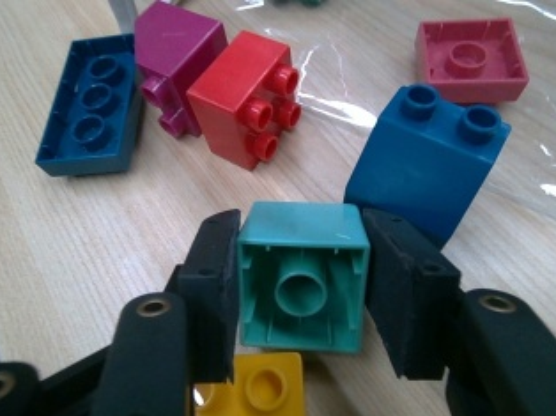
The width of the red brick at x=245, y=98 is 4.0 cm.
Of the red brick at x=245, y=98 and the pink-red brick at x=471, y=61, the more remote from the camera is the pink-red brick.
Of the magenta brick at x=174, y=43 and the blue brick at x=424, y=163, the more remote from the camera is the magenta brick.
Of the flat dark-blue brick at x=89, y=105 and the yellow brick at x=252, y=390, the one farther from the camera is the flat dark-blue brick.
